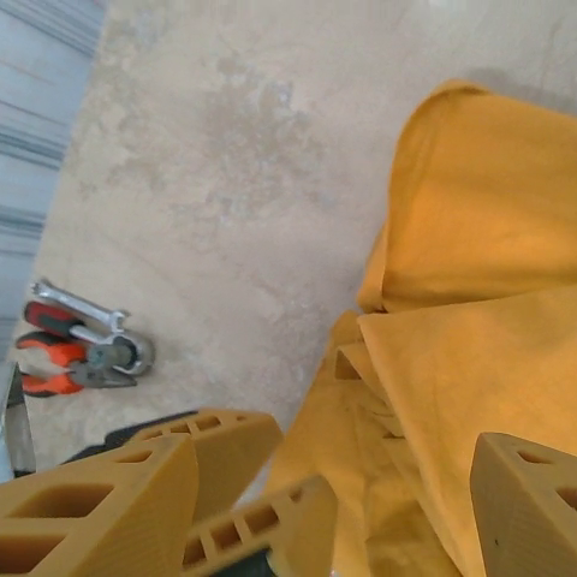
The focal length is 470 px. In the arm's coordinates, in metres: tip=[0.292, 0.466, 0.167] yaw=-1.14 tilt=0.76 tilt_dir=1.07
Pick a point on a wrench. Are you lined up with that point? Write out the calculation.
Wrench: pixel (76, 307)
Spot straight below the gripper: (466, 402)
Offset right in the picture ≈ -0.326 m
Offset up in the picture ≈ 0.051 m
Picture right, in the arm's axes = (cos(yaw), sin(yaw)) = (cos(-1.14), sin(-1.14)) = (0.418, -0.909)
Picture up, in the arm's axes = (-sin(yaw), cos(yaw)) = (0.909, 0.418)
Move = offset right · picture right + offset up · picture up = -0.326 · (0.418, -0.909) + 0.051 · (0.909, 0.418) = (-0.090, 0.318) m
Target = tip + move = (0.292, 0.466) + (-0.090, 0.318) = (0.202, 0.784) m
Distance to move = √((-0.090)² + 0.318²) = 0.330 m
Lined up (within 0.02 m)? 0.330 ≥ 0.02, so no
